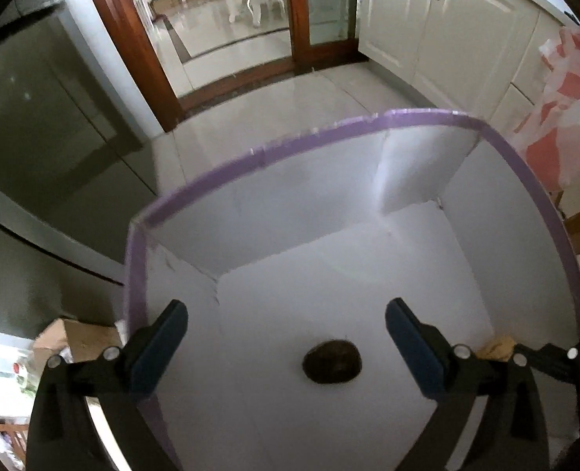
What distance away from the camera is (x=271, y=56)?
1121 millimetres

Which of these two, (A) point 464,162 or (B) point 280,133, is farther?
(B) point 280,133

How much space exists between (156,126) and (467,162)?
3.847ft

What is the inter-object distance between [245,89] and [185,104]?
0.32 meters

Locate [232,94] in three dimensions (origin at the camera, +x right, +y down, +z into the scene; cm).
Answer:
(-28.2, -69.2, 100.8)

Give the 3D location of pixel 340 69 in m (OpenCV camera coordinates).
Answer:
(0.271, -0.875, 1.030)

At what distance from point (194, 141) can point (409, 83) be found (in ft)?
3.17

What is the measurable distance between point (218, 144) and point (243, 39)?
115.3cm

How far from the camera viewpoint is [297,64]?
1.05 m

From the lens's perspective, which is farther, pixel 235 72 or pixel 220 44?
pixel 220 44

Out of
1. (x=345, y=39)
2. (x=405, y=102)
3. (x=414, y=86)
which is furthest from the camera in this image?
(x=345, y=39)

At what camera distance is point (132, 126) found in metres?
0.83

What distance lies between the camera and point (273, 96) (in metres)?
0.97

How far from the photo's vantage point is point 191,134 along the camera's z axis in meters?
0.92

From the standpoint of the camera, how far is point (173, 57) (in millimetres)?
1333

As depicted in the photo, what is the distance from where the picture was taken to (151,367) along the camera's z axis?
0.07 meters

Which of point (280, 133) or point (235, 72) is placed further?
point (235, 72)

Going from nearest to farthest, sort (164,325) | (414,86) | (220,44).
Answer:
(164,325) → (414,86) → (220,44)

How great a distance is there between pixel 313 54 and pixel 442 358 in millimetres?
1375

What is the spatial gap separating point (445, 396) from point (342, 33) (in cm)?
151.0

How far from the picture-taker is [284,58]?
43.30 inches

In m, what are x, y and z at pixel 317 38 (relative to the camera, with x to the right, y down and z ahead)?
(0.152, -1.053, 0.959)

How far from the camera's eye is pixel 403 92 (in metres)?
0.92
